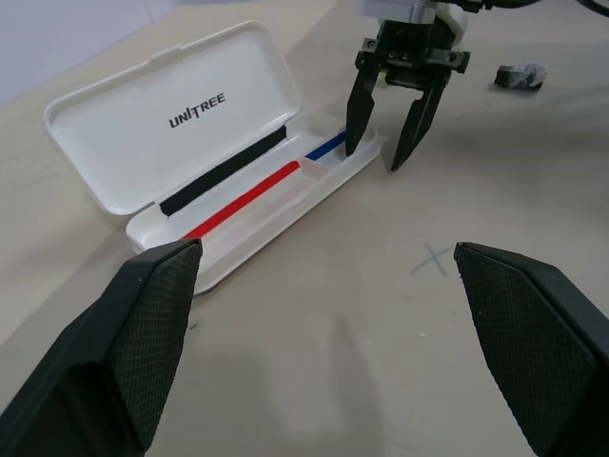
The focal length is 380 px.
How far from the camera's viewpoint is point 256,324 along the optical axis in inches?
8.46

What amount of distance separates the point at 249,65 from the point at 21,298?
0.235 meters

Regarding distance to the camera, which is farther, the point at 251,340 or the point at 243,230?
the point at 243,230

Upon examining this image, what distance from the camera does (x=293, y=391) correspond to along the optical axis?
0.184 m

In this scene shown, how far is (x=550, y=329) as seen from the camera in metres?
0.066

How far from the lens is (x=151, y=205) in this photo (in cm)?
27.4

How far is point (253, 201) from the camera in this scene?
0.287 metres

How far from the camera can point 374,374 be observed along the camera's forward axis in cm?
18.4

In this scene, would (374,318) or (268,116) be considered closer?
(374,318)

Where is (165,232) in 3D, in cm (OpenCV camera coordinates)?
(-9.9, 0.1, 27.3)

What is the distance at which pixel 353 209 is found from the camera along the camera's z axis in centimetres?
27.1

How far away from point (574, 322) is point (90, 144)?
0.843 ft

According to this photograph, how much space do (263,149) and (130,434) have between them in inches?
11.02

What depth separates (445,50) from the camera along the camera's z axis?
0.259 meters

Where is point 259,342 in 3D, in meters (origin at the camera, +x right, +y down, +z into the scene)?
(-0.023, 0.060, 0.206)

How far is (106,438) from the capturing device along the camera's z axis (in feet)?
0.203

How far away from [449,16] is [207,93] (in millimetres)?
174

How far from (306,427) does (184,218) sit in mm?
171

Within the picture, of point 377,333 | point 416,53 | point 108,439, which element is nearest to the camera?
point 108,439

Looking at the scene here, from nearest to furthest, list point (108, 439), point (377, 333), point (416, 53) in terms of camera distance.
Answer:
1. point (108, 439)
2. point (377, 333)
3. point (416, 53)

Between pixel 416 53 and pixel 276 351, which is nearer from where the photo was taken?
pixel 276 351

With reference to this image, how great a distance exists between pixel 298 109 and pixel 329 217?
11.9 centimetres

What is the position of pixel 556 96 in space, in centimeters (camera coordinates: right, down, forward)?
(23.2, -12.3, 33.9)
